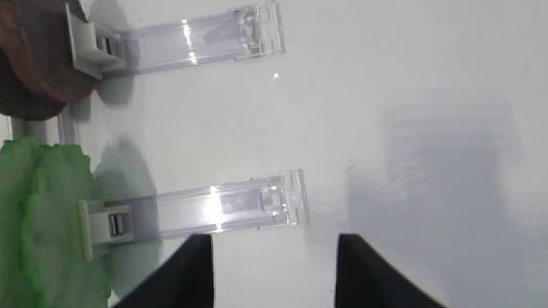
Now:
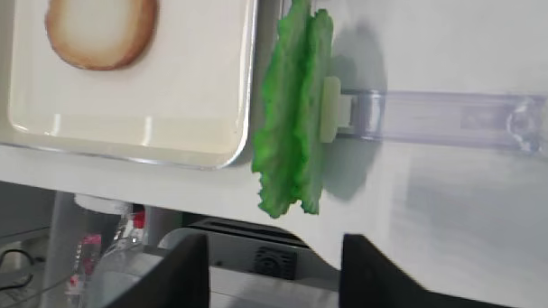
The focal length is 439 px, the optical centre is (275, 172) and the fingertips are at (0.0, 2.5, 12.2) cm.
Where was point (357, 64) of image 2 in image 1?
[126, 174]
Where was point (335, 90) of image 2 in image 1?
[84, 212]
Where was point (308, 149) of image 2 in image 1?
[43, 282]
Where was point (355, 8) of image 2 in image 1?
[114, 127]
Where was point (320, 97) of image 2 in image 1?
[79, 219]
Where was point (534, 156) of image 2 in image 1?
[287, 227]
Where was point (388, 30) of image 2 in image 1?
[146, 141]
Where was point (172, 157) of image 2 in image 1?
out of view
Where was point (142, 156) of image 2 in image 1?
out of view
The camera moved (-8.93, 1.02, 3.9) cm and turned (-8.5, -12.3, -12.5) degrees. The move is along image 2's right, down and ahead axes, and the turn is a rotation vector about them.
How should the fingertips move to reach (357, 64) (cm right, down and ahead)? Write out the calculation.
In image 1: (126, 174)
Lens distortion: small
With the camera's turn undone = (126, 174) rotated by (8.5, 12.3, 12.5) degrees = (233, 89)
Shift in x = 233 − 357 = -124 px
Pixels from centre = 233 − 275 = -42 px
Depth = (focal length × move right − pixels from centre × move ahead) ÷ shift = (439 × (-8.93) − (-42) × 3.9) ÷ (-124) = (-3920.27 − (-163.8)) ÷ (-124) = -3756.47 ÷ (-124) = 30.3 cm
Right of the camera = (x − centre x) × depth ÷ focal length = (357 − 275) × 30.3 ÷ 439 = 5.7 cm
Down from the camera = (y − centre y) × depth ÷ focal length = (64 − 172) × 30.3 ÷ 439 = -7.5 cm
Offset = (right, down, depth) − fingertips = (5.7, -7.5, 30.3) − (0.0, 2.5, 12.2) = (5.7, -10.0, 18.1) cm
Between the fingers? no
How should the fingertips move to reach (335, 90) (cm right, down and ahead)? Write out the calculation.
In image 1: (84, 212)
Lens distortion: small
With the camera's turn undone = (84, 212) rotated by (8.5, 12.3, 12.5) degrees = (190, 117)
Shift in x = 190 − 335 = -145 px
Pixels from centre = 190 − 275 = -85 px
Depth = (focal length × move right − pixels from centre × move ahead) ÷ shift = (439 × (-8.93) − (-85) × 3.9) ÷ (-145) = (-3920.27 − (-331.5)) ÷ (-145) = -3588.77 ÷ (-145) = 24.8 cm
Right of the camera = (x − centre x) × depth ÷ focal length = (335 − 275) × 24.8 ÷ 439 = 3.4 cm
Down from the camera = (y − centre y) × depth ÷ focal length = (90 − 172) × 24.8 ÷ 439 = -4.6 cm
Offset = (right, down, depth) − fingertips = (3.4, -4.6, 24.8) − (0.0, 2.5, 12.2) = (3.4, -7.1, 12.6) cm
Between the fingers? no
